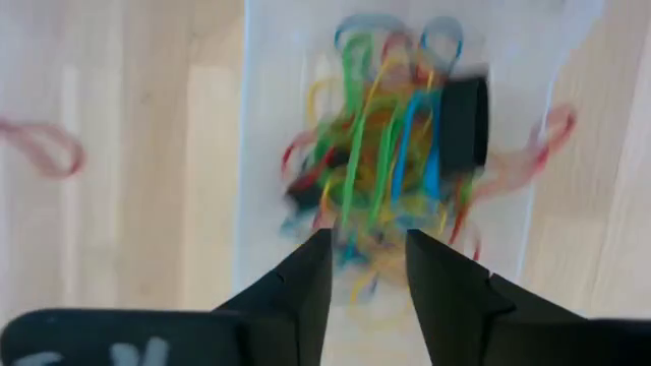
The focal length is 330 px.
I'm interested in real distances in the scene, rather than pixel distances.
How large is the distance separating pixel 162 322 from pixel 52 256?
29.0 centimetres

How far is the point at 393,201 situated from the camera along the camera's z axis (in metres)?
0.176

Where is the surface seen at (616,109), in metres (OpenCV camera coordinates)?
(0.176, -0.047, 0.199)

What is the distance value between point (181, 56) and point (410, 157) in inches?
6.58

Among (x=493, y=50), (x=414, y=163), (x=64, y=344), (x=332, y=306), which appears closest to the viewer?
(x=64, y=344)

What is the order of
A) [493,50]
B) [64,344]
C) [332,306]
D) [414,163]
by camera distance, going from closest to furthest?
1. [64,344]
2. [414,163]
3. [493,50]
4. [332,306]

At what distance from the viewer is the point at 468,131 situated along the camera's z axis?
0.563 ft

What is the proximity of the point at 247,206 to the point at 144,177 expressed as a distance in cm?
7.8

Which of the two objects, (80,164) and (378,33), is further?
(80,164)

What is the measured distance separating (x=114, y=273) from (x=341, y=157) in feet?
0.642

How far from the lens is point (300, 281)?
6.9 cm

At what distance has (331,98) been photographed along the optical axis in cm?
21.5

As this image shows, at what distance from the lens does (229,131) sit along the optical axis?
225 millimetres

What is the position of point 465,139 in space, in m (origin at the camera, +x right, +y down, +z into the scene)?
(0.071, -0.024, 0.172)

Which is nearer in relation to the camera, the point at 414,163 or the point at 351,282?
the point at 414,163

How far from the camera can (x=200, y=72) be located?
22.2cm

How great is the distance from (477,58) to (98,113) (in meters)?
0.260

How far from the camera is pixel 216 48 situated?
219 mm

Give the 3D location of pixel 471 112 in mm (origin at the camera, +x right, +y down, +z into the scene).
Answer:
(75, -39, 172)

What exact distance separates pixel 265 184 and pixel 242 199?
0.020m

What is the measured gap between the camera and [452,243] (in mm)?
215

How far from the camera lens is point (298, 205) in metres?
0.203

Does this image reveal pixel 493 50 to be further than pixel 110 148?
No
